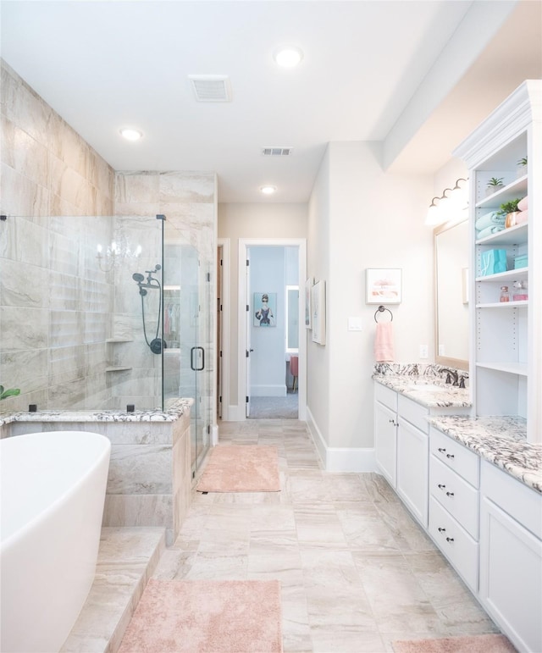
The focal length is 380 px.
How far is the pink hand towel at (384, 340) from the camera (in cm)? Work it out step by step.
Endpoints: (382, 322), (384, 362)
Real span ≈ 33.6 cm
Span in pixels = √((384 - 382)² + (362 - 322)²) = 40 px
Depth = focal length · real span / span in pixels = 380 · 33.6 / 40 = 319.2 cm
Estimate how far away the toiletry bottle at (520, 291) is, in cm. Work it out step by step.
Endpoints: (519, 281), (519, 301)
Real span ≈ 10.2 cm
Span in pixels = 301 - 281 = 20 px
Depth = focal length · real span / span in pixels = 380 · 10.2 / 20 = 193.8 cm
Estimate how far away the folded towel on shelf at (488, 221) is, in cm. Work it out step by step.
Endpoints: (475, 223), (505, 218)
Real span ≈ 15.8 cm
Span in pixels = √((505 - 475)² + (223 - 218)²) = 30 px
Depth = focal length · real span / span in pixels = 380 · 15.8 / 30 = 200.1 cm
